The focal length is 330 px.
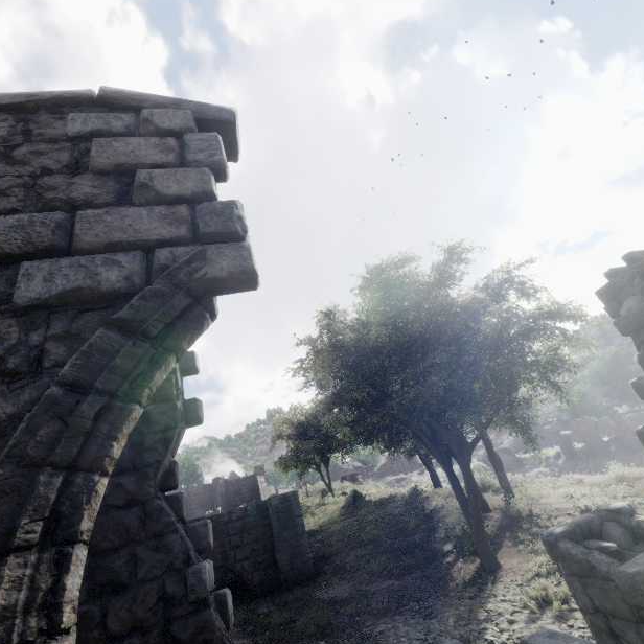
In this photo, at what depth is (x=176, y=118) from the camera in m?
2.98

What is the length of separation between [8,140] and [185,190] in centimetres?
152

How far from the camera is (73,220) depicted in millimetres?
2291

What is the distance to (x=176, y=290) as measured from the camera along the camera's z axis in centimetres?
205

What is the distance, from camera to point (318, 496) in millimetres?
36257

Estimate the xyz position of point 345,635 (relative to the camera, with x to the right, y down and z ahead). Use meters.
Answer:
(0.58, 7.71, 8.27)

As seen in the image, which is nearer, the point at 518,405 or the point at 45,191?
the point at 45,191

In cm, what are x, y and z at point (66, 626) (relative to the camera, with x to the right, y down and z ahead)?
(-105, 125, 138)

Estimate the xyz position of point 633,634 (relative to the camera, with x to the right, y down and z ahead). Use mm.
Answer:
(3793, 3802, 4078)

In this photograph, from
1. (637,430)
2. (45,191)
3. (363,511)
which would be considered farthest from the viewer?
(363,511)

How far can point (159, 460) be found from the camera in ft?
14.6

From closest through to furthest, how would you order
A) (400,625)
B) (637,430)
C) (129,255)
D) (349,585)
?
(129,255)
(637,430)
(400,625)
(349,585)

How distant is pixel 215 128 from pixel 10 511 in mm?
3194

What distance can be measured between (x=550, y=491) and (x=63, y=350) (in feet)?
60.7

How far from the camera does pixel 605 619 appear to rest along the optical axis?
4.39 meters

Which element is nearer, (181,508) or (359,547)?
(181,508)

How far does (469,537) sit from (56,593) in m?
13.2

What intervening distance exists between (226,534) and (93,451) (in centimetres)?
1460

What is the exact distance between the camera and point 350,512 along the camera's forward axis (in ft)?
67.3

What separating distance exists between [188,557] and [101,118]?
4.66m

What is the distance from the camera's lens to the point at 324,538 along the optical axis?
17.2m

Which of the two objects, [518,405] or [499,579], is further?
[518,405]

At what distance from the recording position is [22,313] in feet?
6.21
